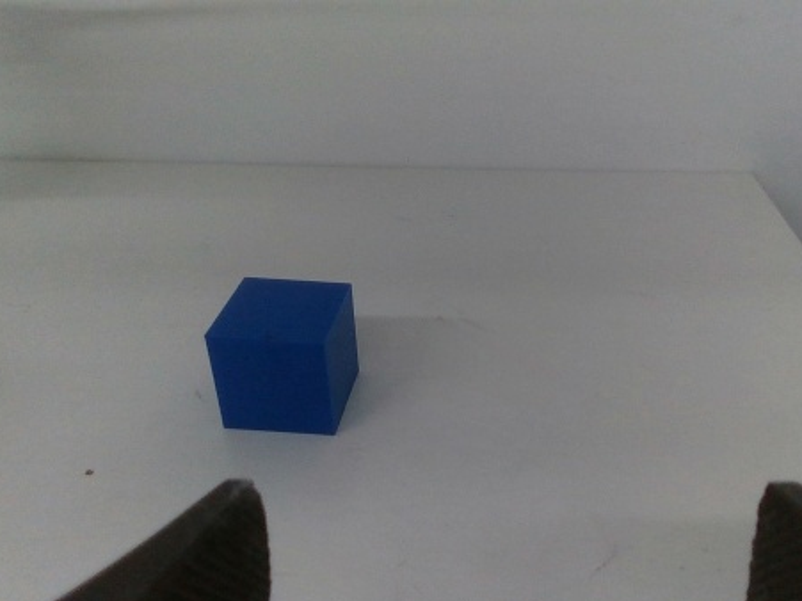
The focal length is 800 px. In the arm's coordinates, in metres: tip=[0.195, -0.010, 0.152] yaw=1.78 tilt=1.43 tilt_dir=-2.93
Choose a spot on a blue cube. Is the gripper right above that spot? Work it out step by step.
Blue cube: pixel (283, 329)
Going straight down, the gripper lands: below the image
Gap right in the image ~ -0.086 m
Gap up in the image ~ 0.208 m
Image right, in the arm's axes = (cos(yaw), sin(yaw)) = (cos(1.78), sin(1.78)) = (-0.208, 0.978)
Image up, in the arm's axes = (-sin(yaw), cos(yaw)) = (-0.978, -0.208)
Move = gap right * image right + gap up * image up = -0.086 * (-0.208, 0.978) + 0.208 * (-0.978, -0.208) = (-0.186, -0.127) m
New position = tip + move = (0.195, -0.010) + (-0.186, -0.127) = (0.009, -0.137) m
Distance to move = sqrt((-0.186)**2 + (-0.127)**2) = 0.225 m
Lined up (within 0.02 m)? 0.225 >= 0.02, so no
